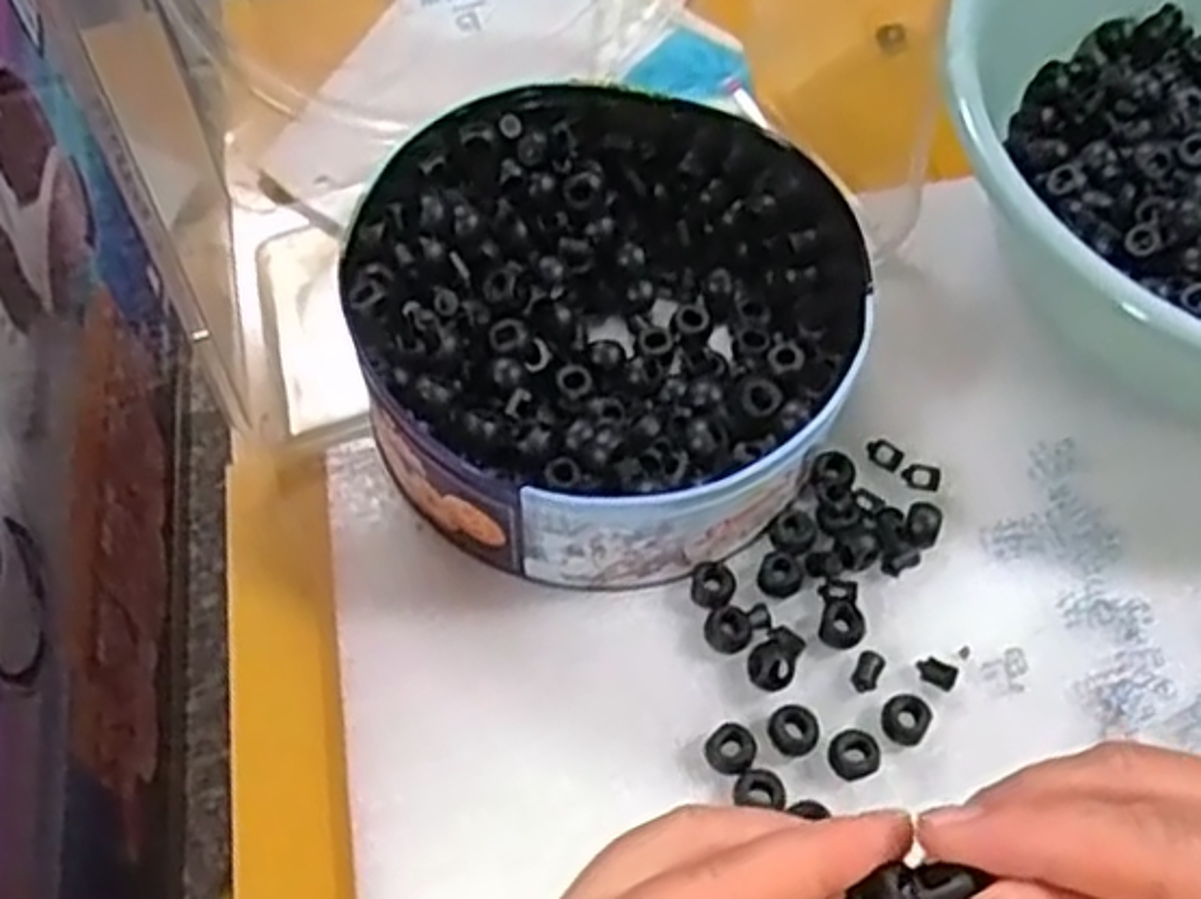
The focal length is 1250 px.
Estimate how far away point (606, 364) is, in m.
0.442
